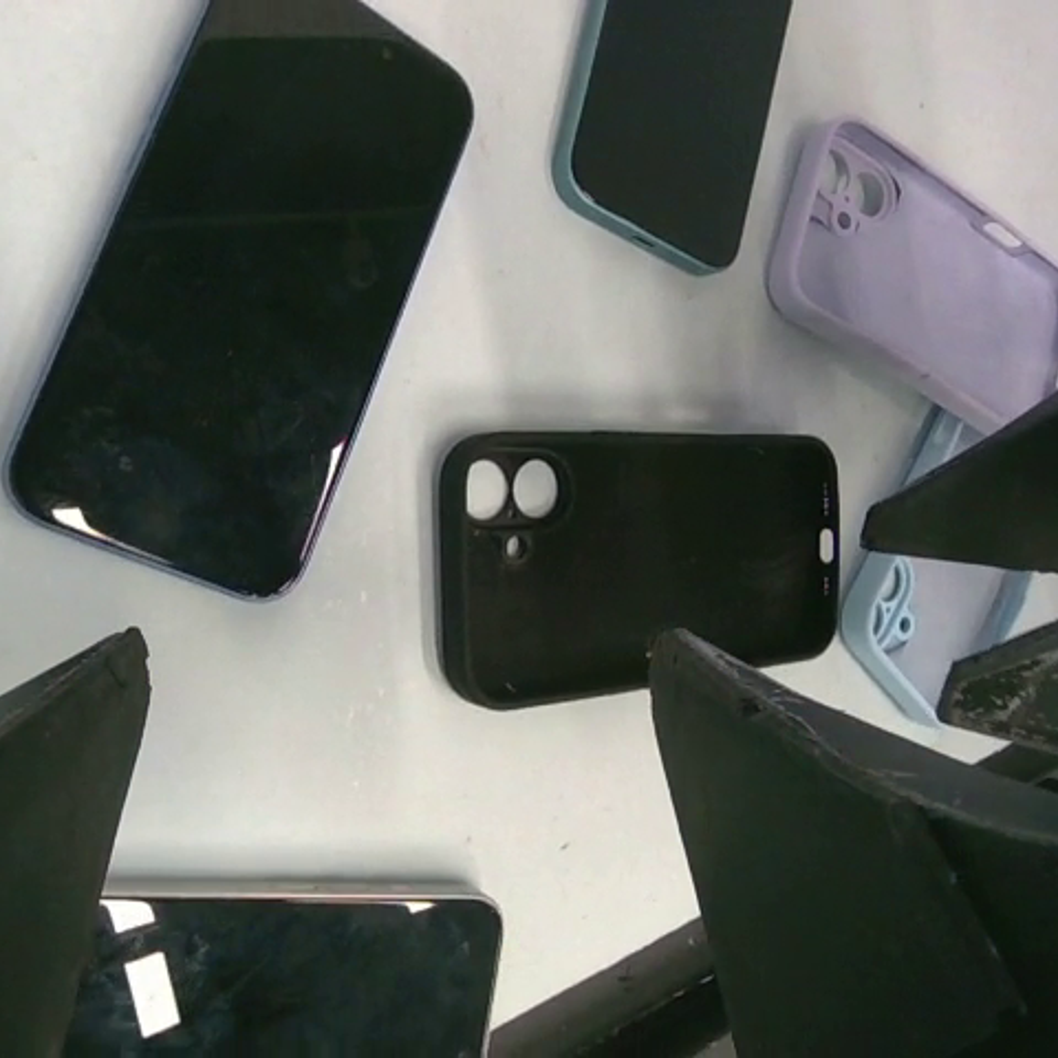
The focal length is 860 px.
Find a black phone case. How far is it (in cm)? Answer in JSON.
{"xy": [673, 530], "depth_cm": 26.6}
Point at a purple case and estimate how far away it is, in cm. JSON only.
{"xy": [893, 265], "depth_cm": 31.0}
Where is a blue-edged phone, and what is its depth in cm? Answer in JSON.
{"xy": [673, 78], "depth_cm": 26.1}
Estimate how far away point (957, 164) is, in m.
0.340
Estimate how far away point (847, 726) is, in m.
0.098
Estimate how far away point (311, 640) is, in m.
0.217
